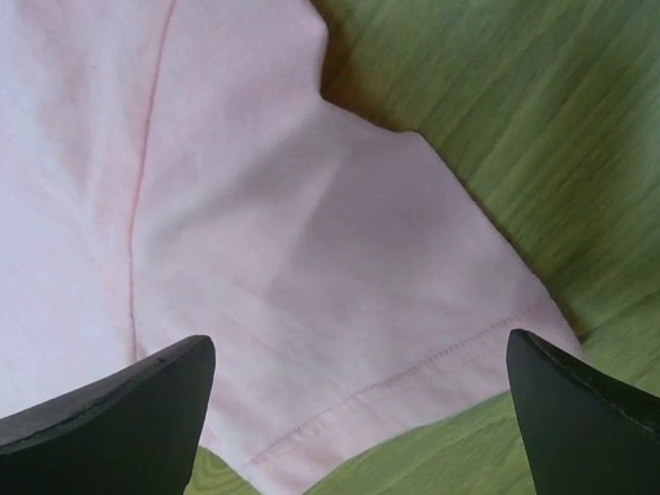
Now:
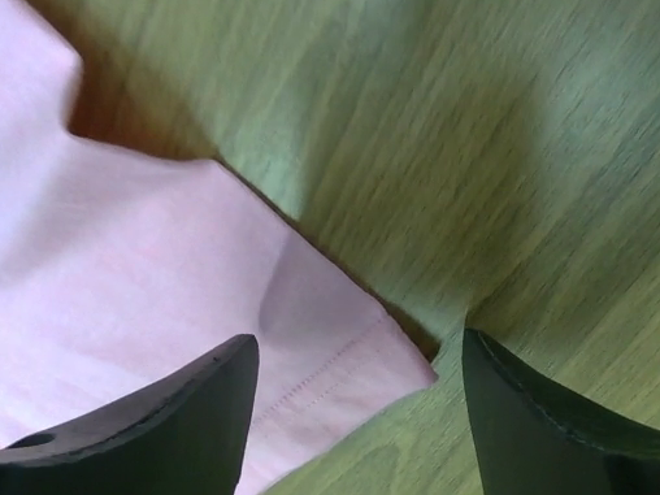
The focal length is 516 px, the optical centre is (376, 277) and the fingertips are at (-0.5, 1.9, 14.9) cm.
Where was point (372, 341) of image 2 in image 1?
[528, 320]
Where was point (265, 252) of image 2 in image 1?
[446, 225]
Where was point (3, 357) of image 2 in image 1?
[177, 286]
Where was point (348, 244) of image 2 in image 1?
[527, 227]
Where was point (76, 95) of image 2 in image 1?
[320, 62]
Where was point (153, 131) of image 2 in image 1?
[365, 99]
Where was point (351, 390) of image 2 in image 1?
[495, 362]
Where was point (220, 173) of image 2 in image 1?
[422, 146]
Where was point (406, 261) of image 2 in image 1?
[579, 251]
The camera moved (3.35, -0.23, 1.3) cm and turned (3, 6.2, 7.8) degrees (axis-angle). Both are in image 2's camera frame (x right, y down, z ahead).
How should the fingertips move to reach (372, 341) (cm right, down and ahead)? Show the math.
In image 1: (528, 320)
Lens distortion: small
With the camera's turn undone = (528, 320) rotated by (-3, -6.2, -7.8) degrees = (476, 329)
Disparity in x = 476 - 372 = 104 px
Pixels from centre = 476 - 376 = 100 px
Depth = (focal length * move right - pixels from centre * move ahead) / disparity = (516 * 3.35 - 100 * 1.3) / 104 = (1728.6 - 130) / 104 = 1598.6 / 104 = 15.4 cm
Right of the camera = (x - centre x) * depth / focal length = (372 - 376) * 15.4 / 516 = -0.1 cm
Down from the camera = (y - centre y) * depth / focal length = (341 - 277) * 15.4 / 516 = 1.9 cm
Offset = (right, down, depth) - fingertips = (-0.1, 1.9, 15.4) - (-0.5, 1.9, 14.9) = (0.4, 0.0, 0.5) cm
Is that point where the fingertips would close? yes
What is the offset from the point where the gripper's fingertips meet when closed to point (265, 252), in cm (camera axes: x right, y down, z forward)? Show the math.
In image 1: (446, 225)
Lens distortion: small
With the camera's turn undone = (446, 225) rotated by (-3, -6.2, -7.8) degrees = (384, 247)
Disparity in x = 384 - 265 = 119 px
Pixels from centre = 384 - 376 = 8 px
Depth = (focal length * move right - pixels from centre * move ahead) / disparity = (516 * 3.35 - 8 * 1.3) / 119 = (1728.6 - 10.4) / 119 = 1718.2 / 119 = 14.4 cm
Right of the camera = (x - centre x) * depth / focal length = (265 - 376) * 14.4 / 516 = -3.1 cm
Down from the camera = (y - centre y) * depth / focal length = (252 - 277) * 14.4 / 516 = -0.7 cm
Offset = (right, down, depth) - fingertips = (-3.1, -0.7, 14.4) - (-0.5, 1.9, 14.9) = (-2.6, -2.6, -0.5) cm
Is that point where the fingertips would close? no
